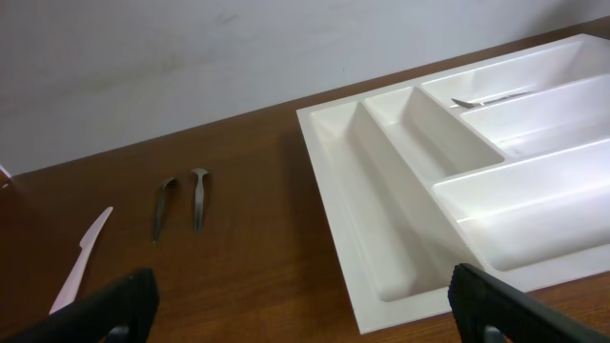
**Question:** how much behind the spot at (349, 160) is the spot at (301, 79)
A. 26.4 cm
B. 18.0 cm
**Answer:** B

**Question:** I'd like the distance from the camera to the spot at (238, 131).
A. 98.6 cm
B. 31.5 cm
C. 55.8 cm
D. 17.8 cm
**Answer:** C

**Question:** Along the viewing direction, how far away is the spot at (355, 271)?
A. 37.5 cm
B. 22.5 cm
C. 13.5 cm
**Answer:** B

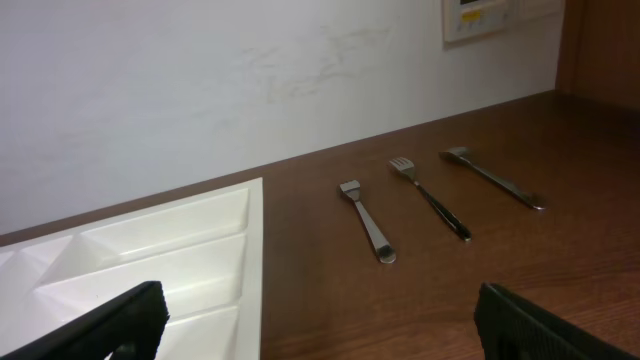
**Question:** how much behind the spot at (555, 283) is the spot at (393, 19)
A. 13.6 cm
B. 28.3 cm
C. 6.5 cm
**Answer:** B

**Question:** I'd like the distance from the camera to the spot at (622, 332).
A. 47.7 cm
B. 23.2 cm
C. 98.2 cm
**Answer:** B

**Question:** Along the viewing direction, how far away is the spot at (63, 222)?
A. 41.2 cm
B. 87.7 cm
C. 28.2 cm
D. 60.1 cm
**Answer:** D

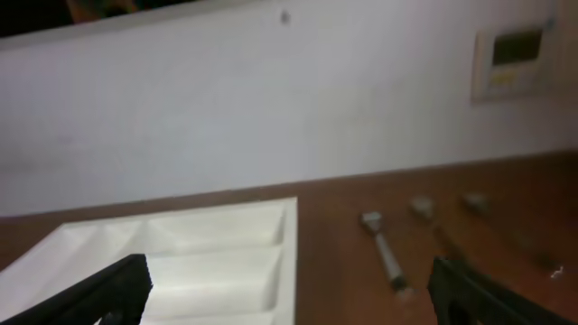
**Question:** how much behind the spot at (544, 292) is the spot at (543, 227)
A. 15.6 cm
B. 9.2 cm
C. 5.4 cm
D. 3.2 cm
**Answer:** B

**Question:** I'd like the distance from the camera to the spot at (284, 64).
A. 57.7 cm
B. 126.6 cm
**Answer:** A

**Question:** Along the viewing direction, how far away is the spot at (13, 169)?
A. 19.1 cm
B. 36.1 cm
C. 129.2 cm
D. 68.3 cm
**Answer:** D

